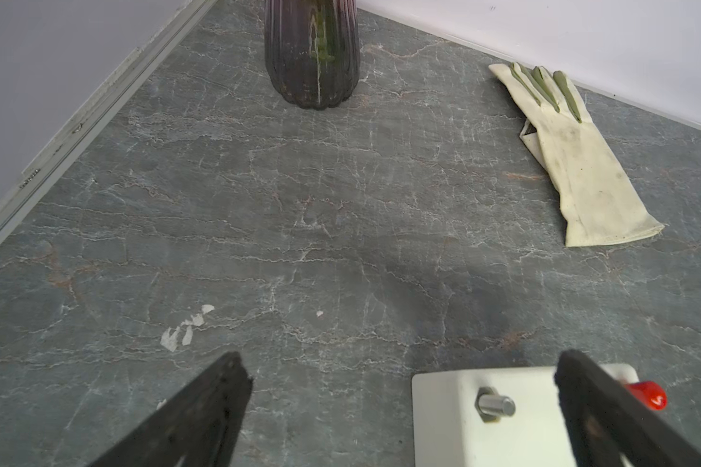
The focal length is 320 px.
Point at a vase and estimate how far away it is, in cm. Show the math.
Position in the image: (311, 4)
Edge pixels: (266, 10), (356, 10)
Span in the image = 356 - 266 = 90 px
Real span ≈ 8.2 cm
Distance from the camera = focal length · real span / span in the image = 320 · 8.2 / 90 = 29.2 cm
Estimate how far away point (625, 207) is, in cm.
37.6
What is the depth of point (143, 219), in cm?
27.3
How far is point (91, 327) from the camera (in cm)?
23.2
